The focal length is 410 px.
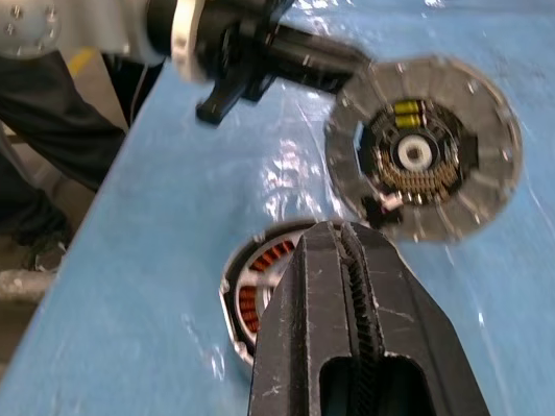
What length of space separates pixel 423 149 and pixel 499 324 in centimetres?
10.3

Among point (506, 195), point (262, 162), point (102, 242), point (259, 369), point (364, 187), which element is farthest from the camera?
point (262, 162)

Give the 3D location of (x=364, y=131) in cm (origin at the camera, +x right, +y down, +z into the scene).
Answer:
(3.9, -3.4, 18.3)

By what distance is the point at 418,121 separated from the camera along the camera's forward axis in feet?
0.567

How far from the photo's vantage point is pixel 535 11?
507 millimetres

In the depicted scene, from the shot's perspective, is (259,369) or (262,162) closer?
(259,369)

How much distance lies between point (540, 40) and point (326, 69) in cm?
39.4

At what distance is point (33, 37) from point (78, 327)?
0.152 metres

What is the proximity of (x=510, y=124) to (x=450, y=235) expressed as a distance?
0.053 meters

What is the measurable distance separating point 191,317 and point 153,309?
2.2 cm

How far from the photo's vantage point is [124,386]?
19.3 cm

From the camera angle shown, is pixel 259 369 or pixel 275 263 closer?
pixel 259 369

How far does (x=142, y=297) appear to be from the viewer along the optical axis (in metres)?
0.226

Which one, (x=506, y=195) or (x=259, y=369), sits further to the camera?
(x=506, y=195)

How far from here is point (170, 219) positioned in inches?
10.57

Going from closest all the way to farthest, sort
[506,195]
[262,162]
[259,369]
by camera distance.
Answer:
[259,369] < [506,195] < [262,162]

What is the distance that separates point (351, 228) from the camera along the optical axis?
0.285 feet

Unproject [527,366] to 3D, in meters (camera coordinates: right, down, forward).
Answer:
(0.118, 0.075, 0.190)

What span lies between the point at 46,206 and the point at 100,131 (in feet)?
0.902

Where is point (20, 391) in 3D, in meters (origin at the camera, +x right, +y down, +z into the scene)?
(-0.118, 0.084, 0.193)

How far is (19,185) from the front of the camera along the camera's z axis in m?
0.972

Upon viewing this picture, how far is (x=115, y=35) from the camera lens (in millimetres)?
217

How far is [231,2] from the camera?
19.7cm
